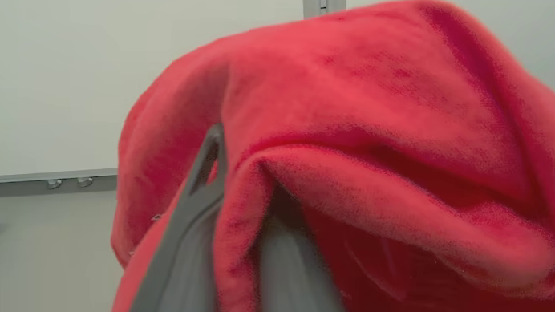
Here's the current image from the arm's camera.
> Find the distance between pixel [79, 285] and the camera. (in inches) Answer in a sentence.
The camera depth at pixel [79, 285] is 28.8 inches.
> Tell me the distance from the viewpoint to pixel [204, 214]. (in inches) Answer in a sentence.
The distance between the lens and pixel [204, 214] is 3.0 inches.
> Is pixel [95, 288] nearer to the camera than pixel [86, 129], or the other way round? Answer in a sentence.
Between pixel [86, 129] and pixel [95, 288], the lens is nearest to pixel [95, 288].
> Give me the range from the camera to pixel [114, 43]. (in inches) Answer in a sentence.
The picture puts pixel [114, 43] at a depth of 29.6 inches.
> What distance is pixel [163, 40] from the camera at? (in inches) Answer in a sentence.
Pixel [163, 40] sits 29.7 inches from the camera.
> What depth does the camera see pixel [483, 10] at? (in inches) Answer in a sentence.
Measured from the camera, pixel [483, 10] is 29.9 inches away.
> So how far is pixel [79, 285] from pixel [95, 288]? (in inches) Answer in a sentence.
Pixel [95, 288] lies at a distance from pixel [79, 285] of about 1.3 inches.
